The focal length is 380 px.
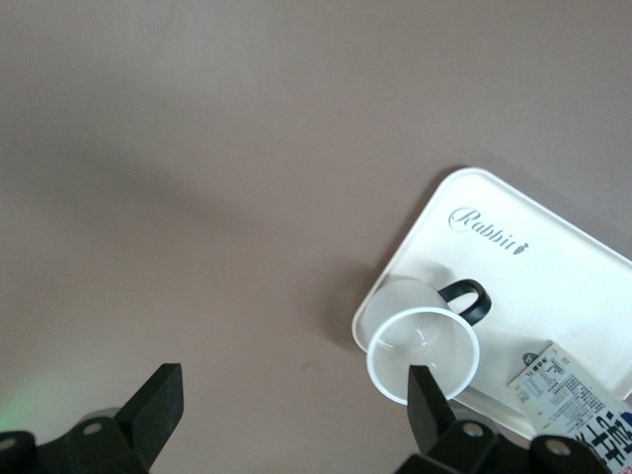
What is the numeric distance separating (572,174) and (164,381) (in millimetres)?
406

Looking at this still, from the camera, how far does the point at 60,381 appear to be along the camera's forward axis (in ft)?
1.440

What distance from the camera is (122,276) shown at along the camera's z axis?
1.337 feet

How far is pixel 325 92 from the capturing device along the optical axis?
36.1cm

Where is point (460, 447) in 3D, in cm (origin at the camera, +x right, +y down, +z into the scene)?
(3.6, 5.3, 9.7)

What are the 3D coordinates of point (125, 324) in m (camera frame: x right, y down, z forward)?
(-0.214, 0.092, 0.420)

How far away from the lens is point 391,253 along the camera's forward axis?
398 millimetres

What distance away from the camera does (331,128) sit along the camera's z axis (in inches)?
14.54

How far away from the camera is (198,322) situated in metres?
0.418

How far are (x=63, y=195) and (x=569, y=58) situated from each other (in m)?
0.509

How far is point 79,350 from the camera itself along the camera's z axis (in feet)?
1.407

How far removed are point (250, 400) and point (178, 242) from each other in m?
0.199

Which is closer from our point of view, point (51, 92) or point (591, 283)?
point (51, 92)

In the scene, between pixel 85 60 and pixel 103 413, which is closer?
pixel 85 60

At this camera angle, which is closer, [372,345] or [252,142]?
[372,345]

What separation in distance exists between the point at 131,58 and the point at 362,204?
260mm

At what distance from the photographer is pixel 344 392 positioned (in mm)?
437

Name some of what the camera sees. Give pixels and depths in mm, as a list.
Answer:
- cup (424, 341): 412 mm
- tray (513, 267): 396 mm
- milk (583, 395): 355 mm
